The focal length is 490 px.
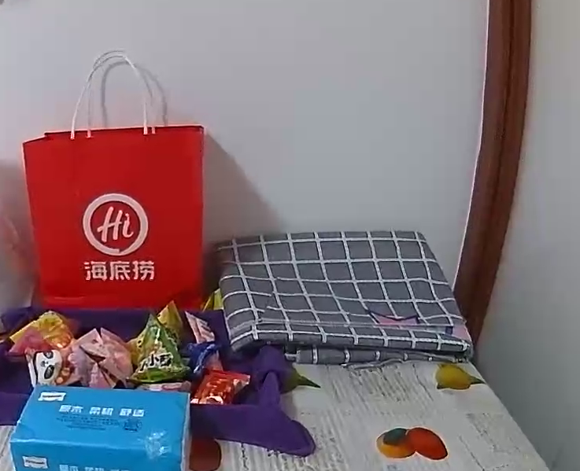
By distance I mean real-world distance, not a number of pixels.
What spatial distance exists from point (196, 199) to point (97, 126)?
0.197 metres

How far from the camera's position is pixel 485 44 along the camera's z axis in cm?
72.0

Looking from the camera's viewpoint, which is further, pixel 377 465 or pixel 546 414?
pixel 546 414

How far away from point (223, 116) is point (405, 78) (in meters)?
0.285

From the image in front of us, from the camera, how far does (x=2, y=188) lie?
0.644 metres

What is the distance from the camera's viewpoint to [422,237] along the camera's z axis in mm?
789

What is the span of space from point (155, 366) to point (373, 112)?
1.619 ft

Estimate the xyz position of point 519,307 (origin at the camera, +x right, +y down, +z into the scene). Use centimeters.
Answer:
(37.8, 9.3, 72.7)

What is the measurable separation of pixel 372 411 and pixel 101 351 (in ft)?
1.022

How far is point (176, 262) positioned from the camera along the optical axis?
622 millimetres

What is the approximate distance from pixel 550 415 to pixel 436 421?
256mm

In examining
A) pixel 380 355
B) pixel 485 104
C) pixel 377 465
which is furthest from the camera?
pixel 485 104

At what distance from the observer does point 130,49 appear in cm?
62.6

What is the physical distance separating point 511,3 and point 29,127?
0.763 m

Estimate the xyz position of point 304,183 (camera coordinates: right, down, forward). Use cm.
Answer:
(2.3, -8.0, 74.6)

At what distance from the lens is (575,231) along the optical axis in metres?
0.607

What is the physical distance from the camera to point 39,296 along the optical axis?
0.635m

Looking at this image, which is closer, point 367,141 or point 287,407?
point 287,407

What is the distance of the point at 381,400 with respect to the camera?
1.780 feet

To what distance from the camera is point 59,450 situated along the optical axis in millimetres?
336

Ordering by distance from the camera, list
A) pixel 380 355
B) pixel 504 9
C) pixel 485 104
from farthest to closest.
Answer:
pixel 485 104 > pixel 504 9 > pixel 380 355

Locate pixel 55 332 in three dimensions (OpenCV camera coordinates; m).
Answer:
(-0.279, 0.109, 0.524)

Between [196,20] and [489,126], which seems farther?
[489,126]
